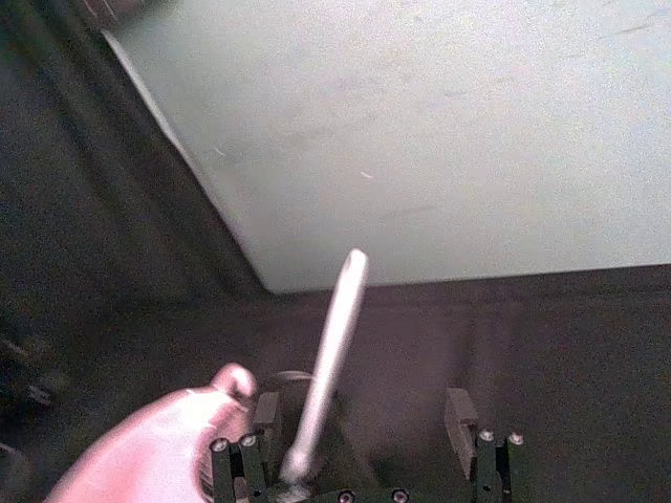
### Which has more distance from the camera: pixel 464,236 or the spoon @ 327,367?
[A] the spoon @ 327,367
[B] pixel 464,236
[B] pixel 464,236

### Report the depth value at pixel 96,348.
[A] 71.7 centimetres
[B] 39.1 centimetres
[A] 71.7 centimetres

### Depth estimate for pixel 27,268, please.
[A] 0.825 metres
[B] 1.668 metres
[A] 0.825 metres

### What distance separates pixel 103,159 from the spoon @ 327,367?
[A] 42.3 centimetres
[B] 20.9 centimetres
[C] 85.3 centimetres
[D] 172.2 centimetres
[C] 85.3 centimetres

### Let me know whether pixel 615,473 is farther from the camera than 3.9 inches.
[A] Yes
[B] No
[A] Yes

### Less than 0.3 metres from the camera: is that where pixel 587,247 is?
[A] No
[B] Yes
[A] No

